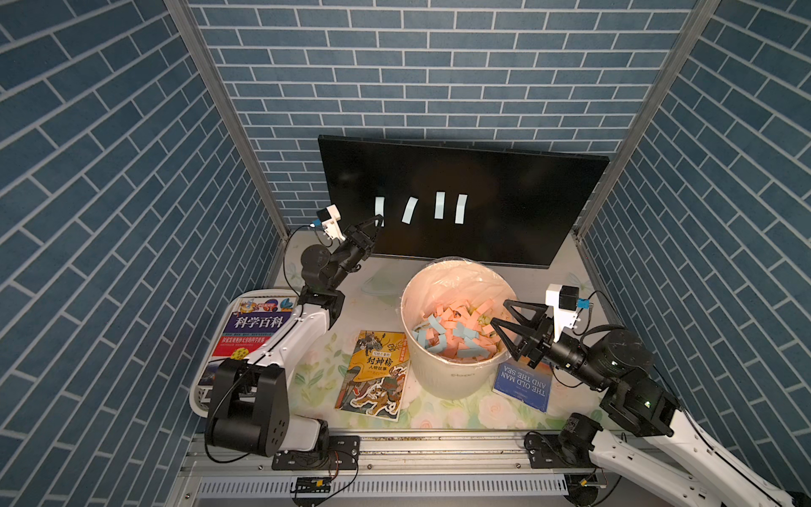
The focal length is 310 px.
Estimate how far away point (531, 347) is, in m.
0.508
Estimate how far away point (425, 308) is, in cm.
84.3
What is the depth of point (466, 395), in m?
0.836
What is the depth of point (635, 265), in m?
0.965
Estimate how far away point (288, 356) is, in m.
0.484
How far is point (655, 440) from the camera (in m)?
0.469
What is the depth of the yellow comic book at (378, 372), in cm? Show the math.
Edge pixels: (348, 367), (407, 378)
Actual span ≈ 17.4 cm
Span in pixels = √((407 - 348)² + (378 - 367)²) = 60 px
Depth = focal length · actual span / span in pixels = 310 · 17.4 / 60 = 89.9 cm
